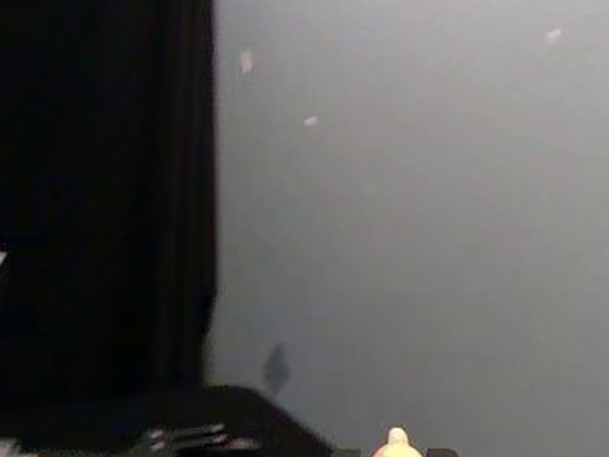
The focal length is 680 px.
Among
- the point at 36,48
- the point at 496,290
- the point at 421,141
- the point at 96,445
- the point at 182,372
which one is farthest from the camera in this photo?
the point at 182,372

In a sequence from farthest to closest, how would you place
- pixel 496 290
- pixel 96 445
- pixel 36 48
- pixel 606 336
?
pixel 36 48, pixel 96 445, pixel 496 290, pixel 606 336

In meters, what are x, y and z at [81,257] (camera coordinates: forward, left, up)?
(1.012, 0.323, -0.043)

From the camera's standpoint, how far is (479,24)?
0.566m

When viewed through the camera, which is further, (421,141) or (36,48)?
(36,48)

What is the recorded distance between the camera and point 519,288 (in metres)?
0.533

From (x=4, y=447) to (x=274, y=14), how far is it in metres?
0.637

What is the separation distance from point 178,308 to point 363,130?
1.538 ft

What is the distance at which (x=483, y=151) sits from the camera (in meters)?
0.565

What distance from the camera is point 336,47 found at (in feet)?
2.480

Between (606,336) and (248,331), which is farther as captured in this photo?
(248,331)

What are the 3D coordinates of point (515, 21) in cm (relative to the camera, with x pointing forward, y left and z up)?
(53.2, -16.9, 16.6)

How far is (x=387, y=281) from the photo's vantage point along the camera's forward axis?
0.682m

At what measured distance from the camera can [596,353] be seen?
1.538 ft

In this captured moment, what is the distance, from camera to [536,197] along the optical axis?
20.32 inches

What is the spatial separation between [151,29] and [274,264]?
0.404 metres

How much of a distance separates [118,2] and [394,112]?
0.520 metres

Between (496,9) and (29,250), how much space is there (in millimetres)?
724

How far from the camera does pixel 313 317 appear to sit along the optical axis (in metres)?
0.807

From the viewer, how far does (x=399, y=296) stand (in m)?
0.666

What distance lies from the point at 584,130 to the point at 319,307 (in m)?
0.403

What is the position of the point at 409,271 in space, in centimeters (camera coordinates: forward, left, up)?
(65.2, -10.3, -4.2)

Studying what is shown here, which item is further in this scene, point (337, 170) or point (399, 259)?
point (337, 170)
